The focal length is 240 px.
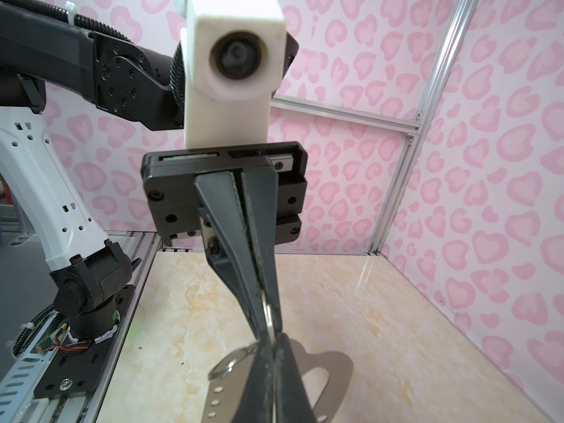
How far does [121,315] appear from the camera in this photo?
1.375 ft

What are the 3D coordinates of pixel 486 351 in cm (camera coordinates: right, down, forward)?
(45.2, 29.1, 54.4)

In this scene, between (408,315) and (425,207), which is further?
(425,207)

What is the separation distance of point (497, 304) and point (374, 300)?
0.248 m

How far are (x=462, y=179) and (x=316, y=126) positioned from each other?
39.9cm

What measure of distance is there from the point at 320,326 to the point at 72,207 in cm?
47.2

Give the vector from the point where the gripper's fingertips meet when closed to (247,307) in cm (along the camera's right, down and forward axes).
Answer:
(-1.2, -0.8, 1.8)

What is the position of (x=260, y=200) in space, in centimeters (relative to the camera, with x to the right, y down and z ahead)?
(-1.2, -0.5, 12.3)

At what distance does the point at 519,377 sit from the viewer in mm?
489

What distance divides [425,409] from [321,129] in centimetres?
61.4

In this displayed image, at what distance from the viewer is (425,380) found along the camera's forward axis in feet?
1.446

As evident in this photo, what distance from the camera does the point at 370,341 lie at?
1.614 ft

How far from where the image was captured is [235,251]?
108mm

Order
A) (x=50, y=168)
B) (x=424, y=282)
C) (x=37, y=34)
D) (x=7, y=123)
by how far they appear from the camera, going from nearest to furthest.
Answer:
(x=37, y=34)
(x=7, y=123)
(x=50, y=168)
(x=424, y=282)

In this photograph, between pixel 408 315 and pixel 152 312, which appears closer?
pixel 152 312

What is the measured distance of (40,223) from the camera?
0.968 ft

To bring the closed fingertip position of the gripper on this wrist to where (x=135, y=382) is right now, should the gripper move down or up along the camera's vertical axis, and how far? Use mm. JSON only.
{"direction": "down", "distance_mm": 185}

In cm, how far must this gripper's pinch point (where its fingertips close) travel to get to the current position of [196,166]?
9.2

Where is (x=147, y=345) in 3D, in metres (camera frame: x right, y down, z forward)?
(-0.227, 0.212, 0.390)

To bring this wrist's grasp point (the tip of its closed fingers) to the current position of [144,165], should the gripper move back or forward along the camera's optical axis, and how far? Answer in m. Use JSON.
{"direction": "forward", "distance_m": 0.035}

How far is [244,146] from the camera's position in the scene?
151 millimetres

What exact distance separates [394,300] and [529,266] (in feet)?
0.879

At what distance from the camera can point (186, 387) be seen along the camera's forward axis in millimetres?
347

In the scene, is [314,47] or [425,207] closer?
[314,47]

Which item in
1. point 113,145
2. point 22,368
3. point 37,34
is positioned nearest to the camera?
point 37,34

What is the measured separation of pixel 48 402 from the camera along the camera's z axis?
296mm

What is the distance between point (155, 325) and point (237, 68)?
466 mm
